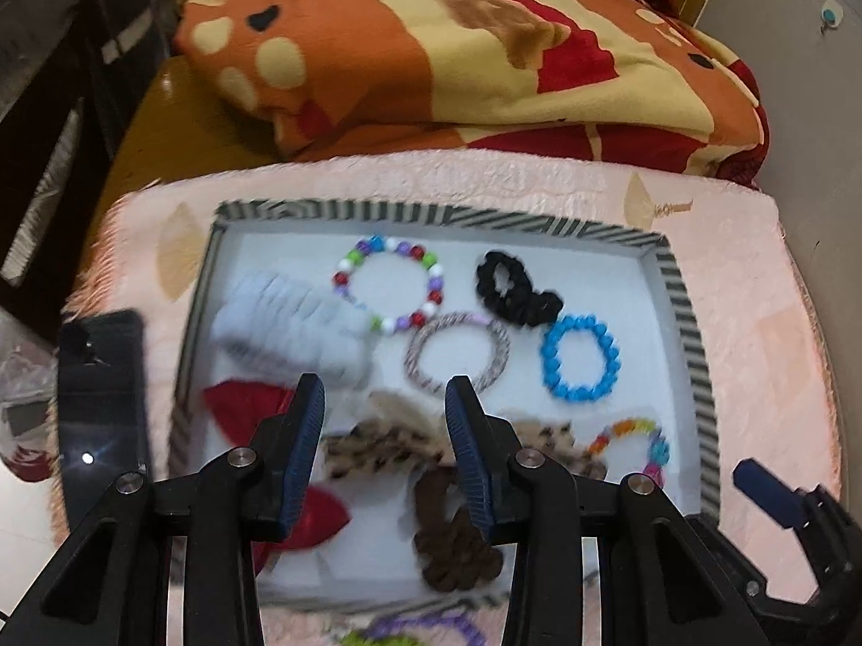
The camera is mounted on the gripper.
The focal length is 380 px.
Need the farther of the black scrunchie at column 520, row 306 and the brown scrunchie at column 461, row 561 from the camera.
A) the black scrunchie
B) the brown scrunchie
A
Report the longest visible dimension of the black scrunchie at column 520, row 306.
A) 0.056 metres
B) 0.101 metres
A
Out of the red bow and the tray, which one is the farther away?
A) the tray
B) the red bow
A
